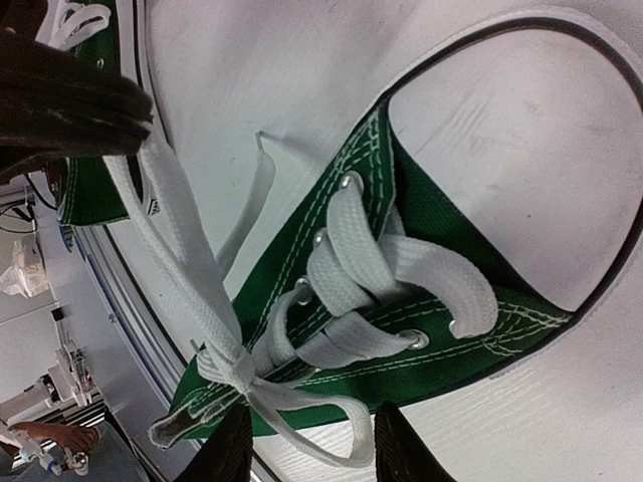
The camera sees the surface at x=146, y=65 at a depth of 20.2 cm.
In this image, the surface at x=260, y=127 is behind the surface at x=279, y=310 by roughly 6.0 cm.
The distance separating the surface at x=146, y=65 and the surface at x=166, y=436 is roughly 23.9 cm.
